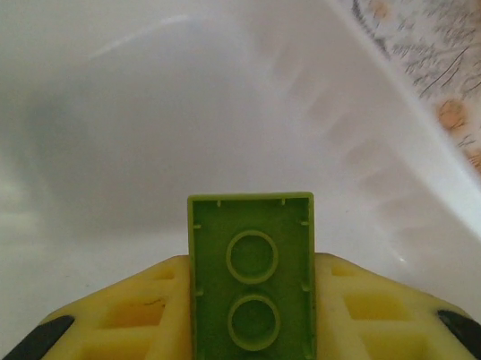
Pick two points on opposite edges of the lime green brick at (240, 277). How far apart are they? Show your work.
Real size ~ 2.8 cm
Edge pixels: (192, 279), (313, 276)
Size in pixels = sqrt((313 - 192)**2 + (279 - 276)**2) = 121 px
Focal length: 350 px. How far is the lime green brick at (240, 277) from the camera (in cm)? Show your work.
Depth = focal length * real size / size in pixels = 350 * 2.8 / 121 = 8.1 cm
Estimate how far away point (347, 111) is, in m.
0.165
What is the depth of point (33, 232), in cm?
15.0
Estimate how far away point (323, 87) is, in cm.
17.0
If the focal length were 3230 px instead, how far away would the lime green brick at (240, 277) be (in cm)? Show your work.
Depth = focal length * real size / size in pixels = 3230 * 2.8 / 121 = 74.7 cm
